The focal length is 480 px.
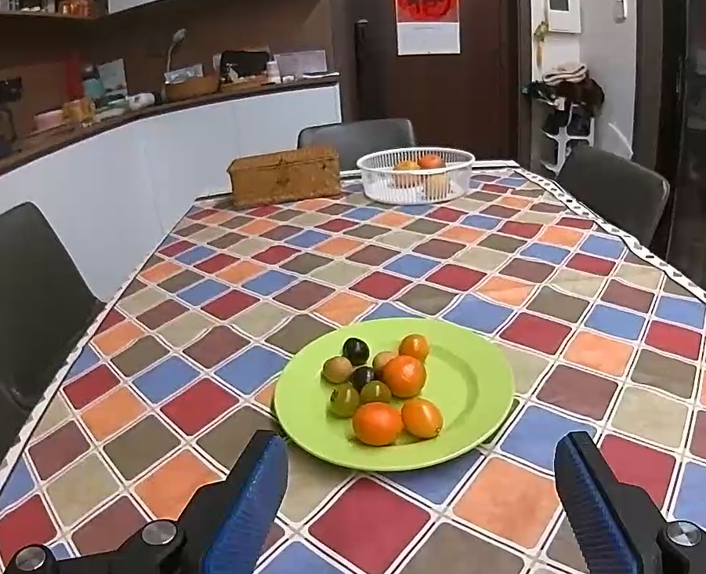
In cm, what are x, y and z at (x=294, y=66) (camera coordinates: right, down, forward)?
(-30.2, -103.5, 210.2)

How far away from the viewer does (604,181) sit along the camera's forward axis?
2.811 feet

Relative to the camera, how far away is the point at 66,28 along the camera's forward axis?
5.552 feet

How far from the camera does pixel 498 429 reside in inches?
15.25

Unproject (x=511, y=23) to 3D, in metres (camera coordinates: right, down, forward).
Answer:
(0.789, -1.423, 2.197)

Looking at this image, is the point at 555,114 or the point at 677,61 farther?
the point at 555,114

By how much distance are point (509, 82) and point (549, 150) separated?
475 millimetres

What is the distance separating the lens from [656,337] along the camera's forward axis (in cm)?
47.1

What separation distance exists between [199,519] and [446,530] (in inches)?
10.54

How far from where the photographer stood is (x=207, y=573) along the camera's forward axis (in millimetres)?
73

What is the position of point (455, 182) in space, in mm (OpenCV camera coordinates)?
(212, -222, 985)

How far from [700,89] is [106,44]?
8.886 feet

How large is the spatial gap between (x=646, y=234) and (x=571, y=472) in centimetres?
76.3

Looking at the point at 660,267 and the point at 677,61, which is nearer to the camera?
the point at 660,267

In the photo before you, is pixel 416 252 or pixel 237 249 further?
pixel 237 249

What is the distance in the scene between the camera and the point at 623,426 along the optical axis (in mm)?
362

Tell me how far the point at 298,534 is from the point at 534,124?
242.0 centimetres

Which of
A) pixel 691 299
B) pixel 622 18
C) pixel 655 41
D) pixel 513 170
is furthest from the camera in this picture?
pixel 622 18

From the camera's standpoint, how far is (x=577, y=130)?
2.065 metres

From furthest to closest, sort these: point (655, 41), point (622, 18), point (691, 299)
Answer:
point (622, 18) → point (655, 41) → point (691, 299)

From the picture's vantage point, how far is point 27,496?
358 mm

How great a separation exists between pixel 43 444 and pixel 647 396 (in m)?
0.625

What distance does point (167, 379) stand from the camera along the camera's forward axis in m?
0.515
